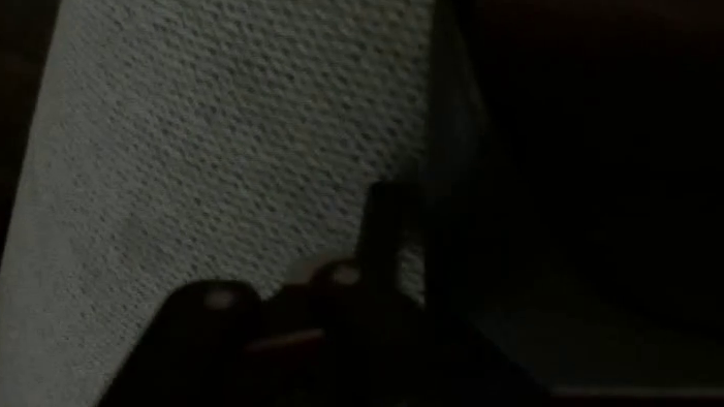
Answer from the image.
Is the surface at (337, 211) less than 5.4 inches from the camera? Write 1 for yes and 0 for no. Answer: 0
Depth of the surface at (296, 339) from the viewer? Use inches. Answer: Approx. 4.6 inches
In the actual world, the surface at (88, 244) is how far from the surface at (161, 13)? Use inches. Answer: Approx. 3.2 inches
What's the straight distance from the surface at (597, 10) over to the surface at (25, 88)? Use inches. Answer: Approx. 16.6 inches
